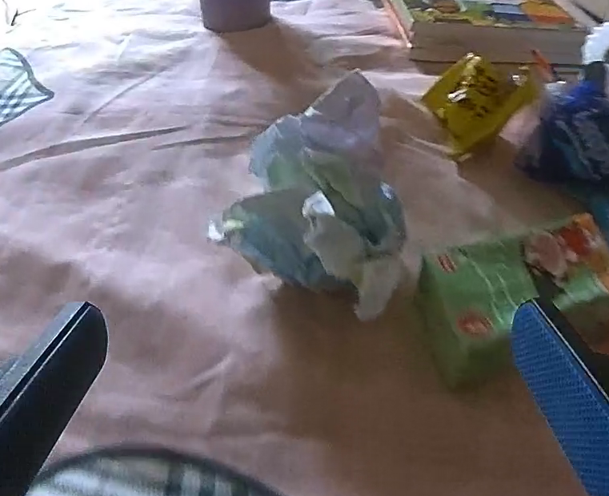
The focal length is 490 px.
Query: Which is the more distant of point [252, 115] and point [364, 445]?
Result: point [252, 115]
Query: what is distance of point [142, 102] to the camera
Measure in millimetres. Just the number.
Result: 307
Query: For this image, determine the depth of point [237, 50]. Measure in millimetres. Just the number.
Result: 355
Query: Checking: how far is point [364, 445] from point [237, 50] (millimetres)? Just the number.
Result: 299
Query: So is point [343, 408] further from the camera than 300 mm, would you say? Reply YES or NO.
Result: NO
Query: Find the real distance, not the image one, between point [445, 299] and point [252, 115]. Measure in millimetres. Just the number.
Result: 177
